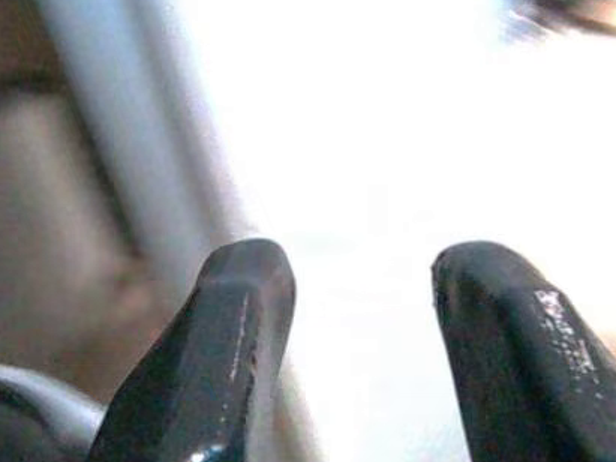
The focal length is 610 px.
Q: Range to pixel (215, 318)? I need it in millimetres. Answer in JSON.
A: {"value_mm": 72}
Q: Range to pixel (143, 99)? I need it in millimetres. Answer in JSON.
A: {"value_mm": 273}
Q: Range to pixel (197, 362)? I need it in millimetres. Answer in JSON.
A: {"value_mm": 66}
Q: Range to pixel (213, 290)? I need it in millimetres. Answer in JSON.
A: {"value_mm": 78}
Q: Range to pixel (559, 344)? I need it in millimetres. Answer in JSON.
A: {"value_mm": 66}
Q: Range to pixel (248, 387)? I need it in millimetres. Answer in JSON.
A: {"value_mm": 64}
